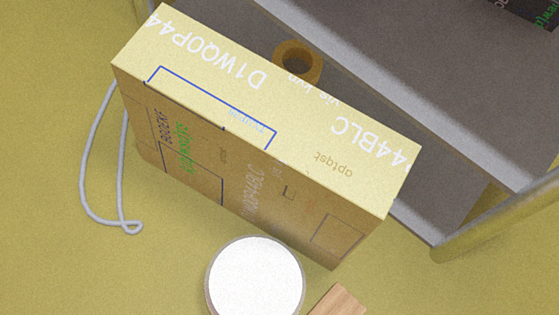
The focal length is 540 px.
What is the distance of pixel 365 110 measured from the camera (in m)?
0.553

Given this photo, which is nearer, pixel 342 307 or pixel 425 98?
pixel 425 98

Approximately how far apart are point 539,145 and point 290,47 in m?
0.264

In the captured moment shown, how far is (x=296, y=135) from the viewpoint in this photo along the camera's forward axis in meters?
0.353

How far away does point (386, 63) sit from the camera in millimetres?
394

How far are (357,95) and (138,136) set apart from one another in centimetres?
22.9

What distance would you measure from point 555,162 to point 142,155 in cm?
41.9

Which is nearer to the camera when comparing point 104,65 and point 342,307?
point 342,307

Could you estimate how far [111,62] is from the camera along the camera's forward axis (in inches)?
14.19

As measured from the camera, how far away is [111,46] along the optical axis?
559 millimetres

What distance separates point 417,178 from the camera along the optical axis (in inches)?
20.86

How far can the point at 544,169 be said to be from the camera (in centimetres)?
37.3

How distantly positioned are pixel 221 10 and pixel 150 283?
29.4 centimetres

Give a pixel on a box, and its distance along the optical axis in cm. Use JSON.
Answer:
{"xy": [259, 137], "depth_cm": 35.0}

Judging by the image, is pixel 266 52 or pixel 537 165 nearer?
pixel 537 165

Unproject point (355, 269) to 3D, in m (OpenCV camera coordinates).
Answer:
(0.070, 0.102, 0.496)

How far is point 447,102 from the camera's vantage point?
38.6 centimetres

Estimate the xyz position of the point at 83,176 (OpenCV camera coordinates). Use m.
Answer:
(-0.181, 0.018, 0.498)
